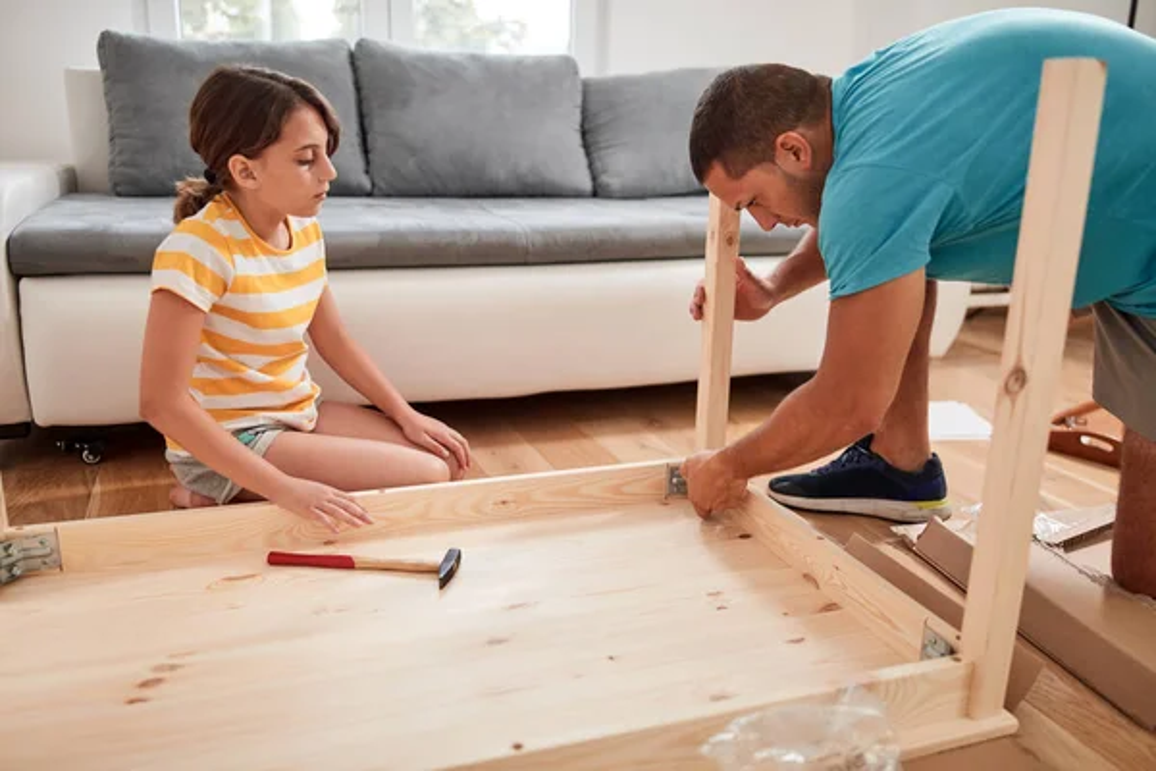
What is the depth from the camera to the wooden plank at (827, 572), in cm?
124.2
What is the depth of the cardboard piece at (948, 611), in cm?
129.4
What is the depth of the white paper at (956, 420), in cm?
223.0
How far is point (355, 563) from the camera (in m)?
1.278
